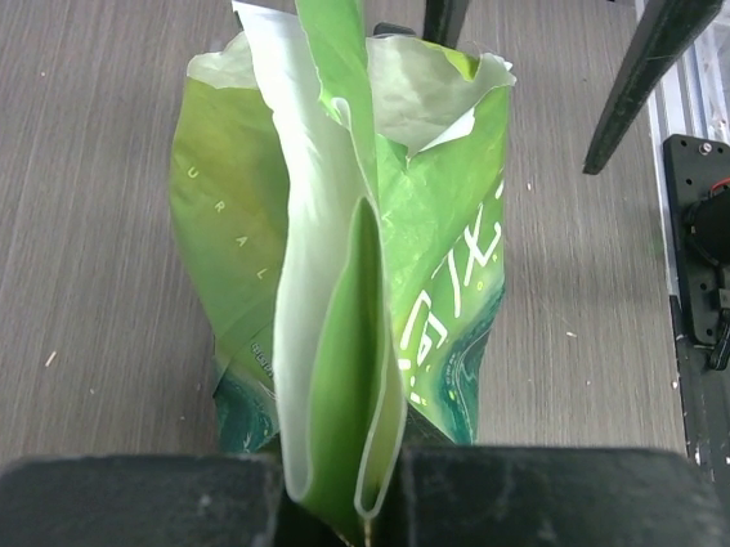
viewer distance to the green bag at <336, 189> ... 91 millimetres.
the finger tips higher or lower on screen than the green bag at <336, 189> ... Lower.
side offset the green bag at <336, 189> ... Left by 3 millimetres.
